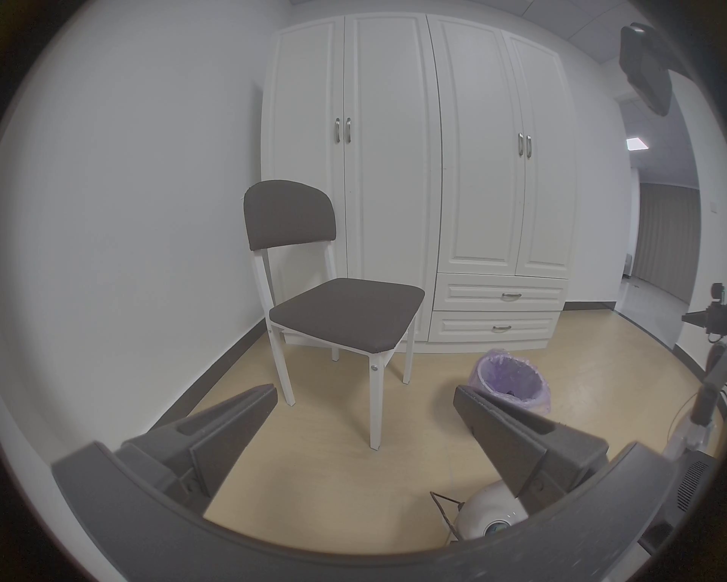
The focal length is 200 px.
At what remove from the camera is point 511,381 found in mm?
548

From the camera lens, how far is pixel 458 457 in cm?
46.9

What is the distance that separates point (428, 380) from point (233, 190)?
4.403 feet

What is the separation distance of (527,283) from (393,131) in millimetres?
923

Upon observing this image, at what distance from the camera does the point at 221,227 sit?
80.3 cm

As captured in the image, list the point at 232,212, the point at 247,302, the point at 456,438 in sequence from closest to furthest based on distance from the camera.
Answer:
the point at 456,438, the point at 232,212, the point at 247,302

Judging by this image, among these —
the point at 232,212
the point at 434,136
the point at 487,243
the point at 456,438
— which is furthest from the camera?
the point at 232,212

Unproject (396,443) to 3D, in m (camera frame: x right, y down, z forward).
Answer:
(0.111, 0.501, 0.548)

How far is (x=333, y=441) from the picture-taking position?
0.554 metres

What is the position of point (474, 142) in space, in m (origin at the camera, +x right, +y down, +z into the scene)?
(0.461, -0.618, 0.619)

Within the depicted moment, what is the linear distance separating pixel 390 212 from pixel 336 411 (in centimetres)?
81.8

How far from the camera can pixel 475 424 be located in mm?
67

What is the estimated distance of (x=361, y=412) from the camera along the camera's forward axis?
0.675m

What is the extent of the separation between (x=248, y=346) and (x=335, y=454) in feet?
2.613

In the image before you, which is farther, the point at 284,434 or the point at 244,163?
the point at 244,163

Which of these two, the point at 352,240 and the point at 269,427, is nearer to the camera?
the point at 269,427

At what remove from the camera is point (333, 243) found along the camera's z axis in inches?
33.25

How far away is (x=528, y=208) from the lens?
679 mm

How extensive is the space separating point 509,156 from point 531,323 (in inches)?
33.11

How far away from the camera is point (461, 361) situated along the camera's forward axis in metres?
0.921

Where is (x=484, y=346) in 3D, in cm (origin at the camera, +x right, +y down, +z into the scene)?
(66.2, 30.0, 94.8)

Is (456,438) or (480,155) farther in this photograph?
(480,155)

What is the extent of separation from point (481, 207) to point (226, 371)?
1416mm
